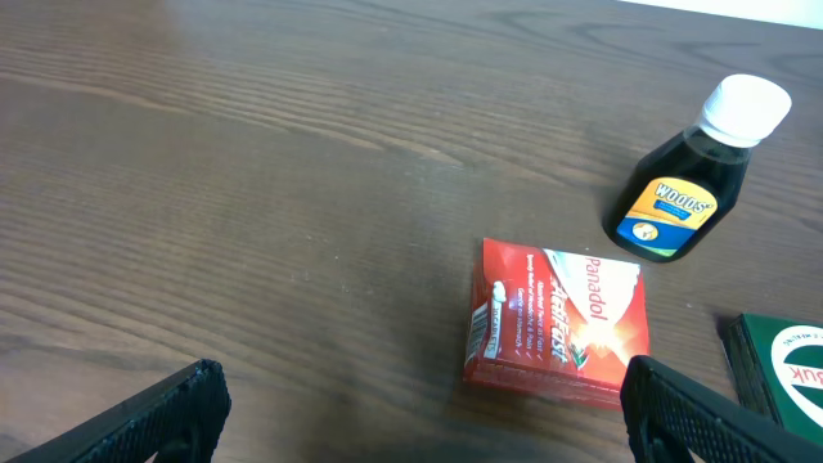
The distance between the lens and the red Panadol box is 8 in.
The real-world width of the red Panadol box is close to 3 in.
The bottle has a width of 2 in.
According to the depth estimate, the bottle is 9 in from the camera.
